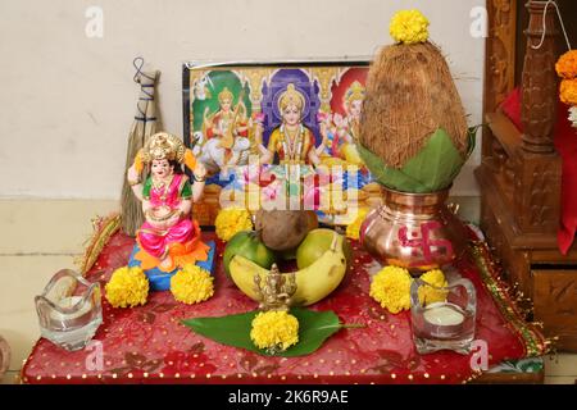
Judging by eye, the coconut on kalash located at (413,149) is 2.00 m from the camera.
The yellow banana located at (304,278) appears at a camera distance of 1.99 m.
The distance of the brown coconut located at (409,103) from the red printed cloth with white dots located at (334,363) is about 0.40 m.
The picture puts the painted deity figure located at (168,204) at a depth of 2.08 m.
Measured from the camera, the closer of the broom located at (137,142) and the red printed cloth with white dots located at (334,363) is the red printed cloth with white dots.
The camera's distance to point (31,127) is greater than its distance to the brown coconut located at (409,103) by 0.40 m.
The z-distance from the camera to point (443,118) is 1.99 m.
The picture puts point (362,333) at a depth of 1.94 m.
